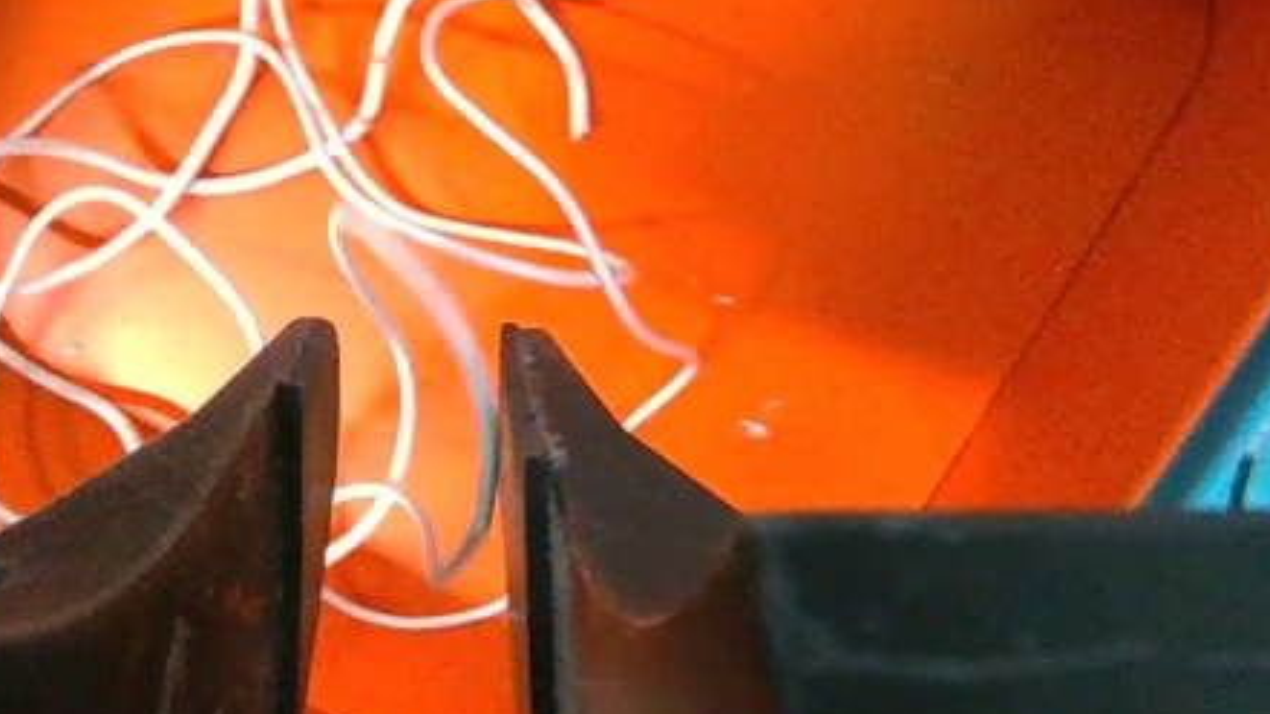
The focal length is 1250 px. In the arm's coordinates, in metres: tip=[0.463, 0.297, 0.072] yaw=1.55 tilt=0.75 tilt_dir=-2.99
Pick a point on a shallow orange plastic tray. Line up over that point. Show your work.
Shallow orange plastic tray: pixel (1006, 84)
Going straight down, the gripper lands at: (490, 265)
Error right in the picture ≈ 0.079 m
Error up in the picture ≈ 0.030 m
Picture right, in the arm's axes = (cos(yaw), sin(yaw)) = (cos(1.55), sin(1.55)) = (0.021, 1.000)
Picture up, in the arm's axes = (-sin(yaw), cos(yaw)) = (-1.000, 0.021)
Move = error right × picture right + error up × picture up = 0.079 × (0.021, 1.000) + 0.030 × (-1.000, 0.021) = (-0.028, 0.080) m
Target = tip + move = (0.463, 0.297) + (-0.028, 0.080) = (0.435, 0.377) m
Distance to move = √((-0.028)² + 0.080²) = 0.085 m
Already lined up (within 0.02 m)? 0.085 ≥ 0.02, so no
